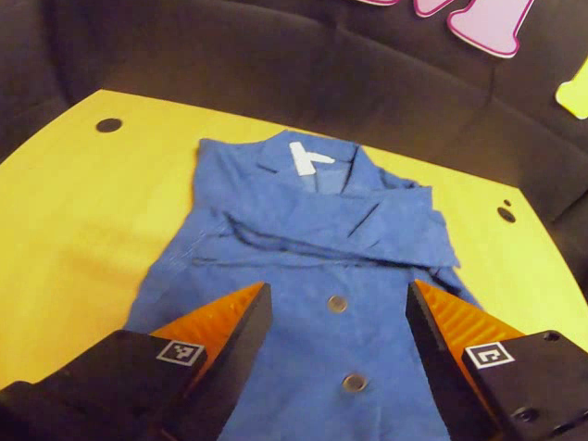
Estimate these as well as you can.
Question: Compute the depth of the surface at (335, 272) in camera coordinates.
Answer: Approximately 13.3 in.

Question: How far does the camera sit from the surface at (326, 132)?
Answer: 23.8 in.

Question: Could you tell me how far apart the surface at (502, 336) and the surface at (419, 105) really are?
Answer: My estimate is 21.7 in.

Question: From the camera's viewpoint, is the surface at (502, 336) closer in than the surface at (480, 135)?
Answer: Yes

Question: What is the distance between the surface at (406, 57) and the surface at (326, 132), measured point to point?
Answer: Straight line: 9.7 in.

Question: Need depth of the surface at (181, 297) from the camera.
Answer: 11.2 in or so.

